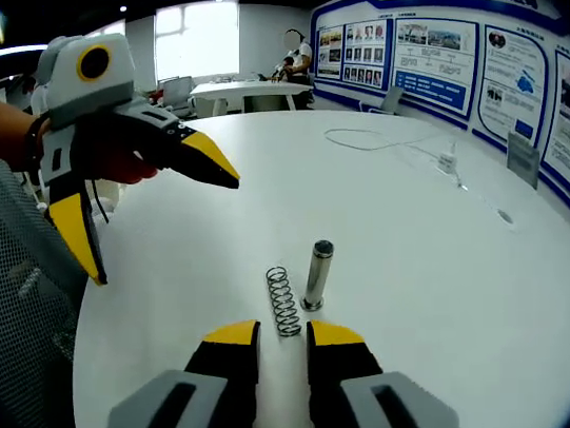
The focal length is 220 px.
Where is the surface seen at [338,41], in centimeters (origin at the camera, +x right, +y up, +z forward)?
(90.8, 291.9, 285.0)

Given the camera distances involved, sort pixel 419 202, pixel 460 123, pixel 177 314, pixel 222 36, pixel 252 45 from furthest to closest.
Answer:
1. pixel 252 45
2. pixel 222 36
3. pixel 460 123
4. pixel 419 202
5. pixel 177 314

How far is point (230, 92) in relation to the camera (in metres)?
1.773

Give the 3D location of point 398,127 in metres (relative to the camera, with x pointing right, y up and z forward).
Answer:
(0.394, 0.303, 0.658)

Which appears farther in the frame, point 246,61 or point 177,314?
point 246,61

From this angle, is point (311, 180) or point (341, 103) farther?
point (341, 103)

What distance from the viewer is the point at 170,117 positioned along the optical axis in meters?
0.138

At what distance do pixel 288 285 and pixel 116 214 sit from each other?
0.235 metres

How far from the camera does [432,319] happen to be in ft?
0.430

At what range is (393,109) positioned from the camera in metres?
2.133

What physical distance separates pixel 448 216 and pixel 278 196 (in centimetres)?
23.1

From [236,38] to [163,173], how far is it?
4.434 meters

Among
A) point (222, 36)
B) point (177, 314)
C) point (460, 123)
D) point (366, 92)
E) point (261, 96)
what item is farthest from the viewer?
point (222, 36)

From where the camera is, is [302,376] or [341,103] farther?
[341,103]

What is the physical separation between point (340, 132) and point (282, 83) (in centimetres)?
202.7

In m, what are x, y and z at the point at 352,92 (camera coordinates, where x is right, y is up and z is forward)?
(1.060, 1.920, 3.016)

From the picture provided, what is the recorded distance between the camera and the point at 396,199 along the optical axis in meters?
0.269

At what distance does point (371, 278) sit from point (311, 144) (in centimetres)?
31.5

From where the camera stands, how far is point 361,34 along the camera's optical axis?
231.8cm

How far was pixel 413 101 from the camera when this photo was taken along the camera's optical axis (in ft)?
6.601

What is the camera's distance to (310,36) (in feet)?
11.587

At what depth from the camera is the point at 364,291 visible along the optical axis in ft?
0.519

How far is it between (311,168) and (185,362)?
0.294m
